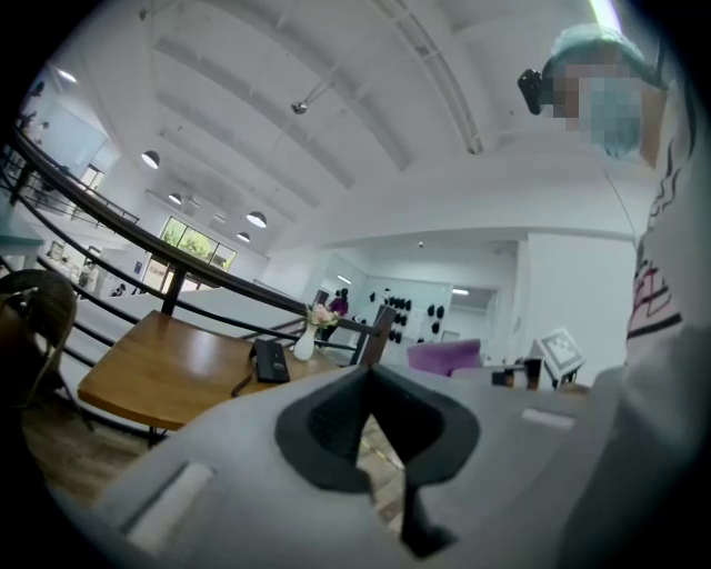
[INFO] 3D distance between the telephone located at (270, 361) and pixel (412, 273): 4.5 meters.
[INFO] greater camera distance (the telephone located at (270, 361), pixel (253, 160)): Pixel (253, 160).
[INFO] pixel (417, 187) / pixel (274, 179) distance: 4.0 meters.
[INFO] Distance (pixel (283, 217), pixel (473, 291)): 6.4 meters.
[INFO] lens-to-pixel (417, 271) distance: 4.6 meters.
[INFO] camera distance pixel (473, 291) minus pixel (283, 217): -1.5 meters.
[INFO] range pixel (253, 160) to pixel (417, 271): 5.5 meters.
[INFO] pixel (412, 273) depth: 4.7 meters.
